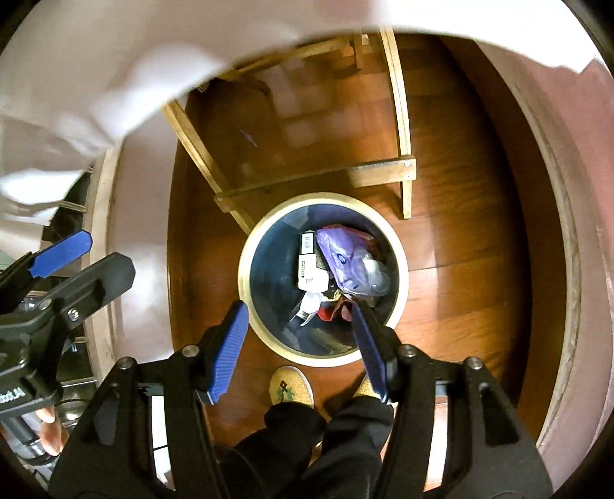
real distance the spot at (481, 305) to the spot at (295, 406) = 51 cm.
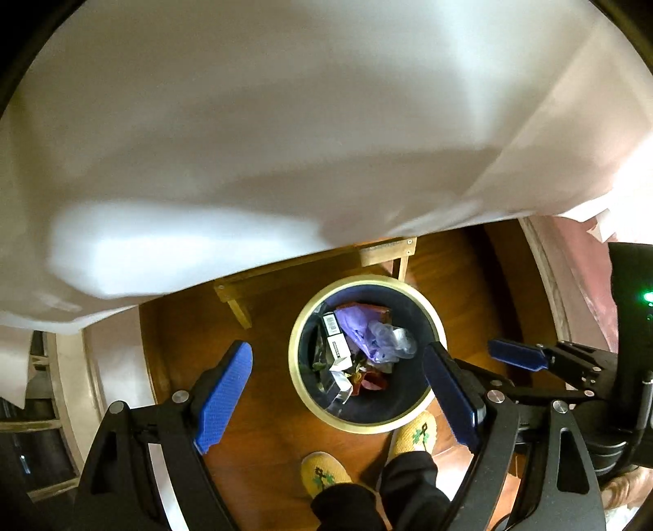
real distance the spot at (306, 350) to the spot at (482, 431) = 40 cm.
